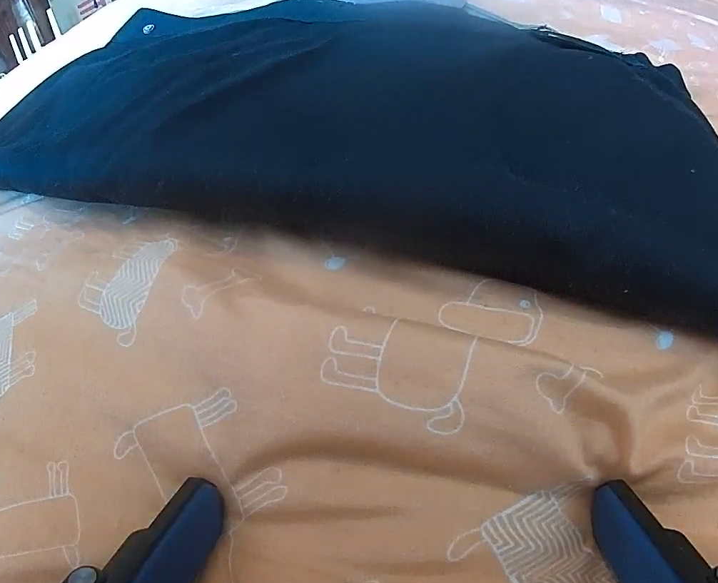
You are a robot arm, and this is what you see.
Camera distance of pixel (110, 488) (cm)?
10.1
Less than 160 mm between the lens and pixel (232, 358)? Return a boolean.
true
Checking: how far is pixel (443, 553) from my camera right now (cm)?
8.4
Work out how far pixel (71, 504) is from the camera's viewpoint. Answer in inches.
3.9
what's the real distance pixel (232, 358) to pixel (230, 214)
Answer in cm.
5.6
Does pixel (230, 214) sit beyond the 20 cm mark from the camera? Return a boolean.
false
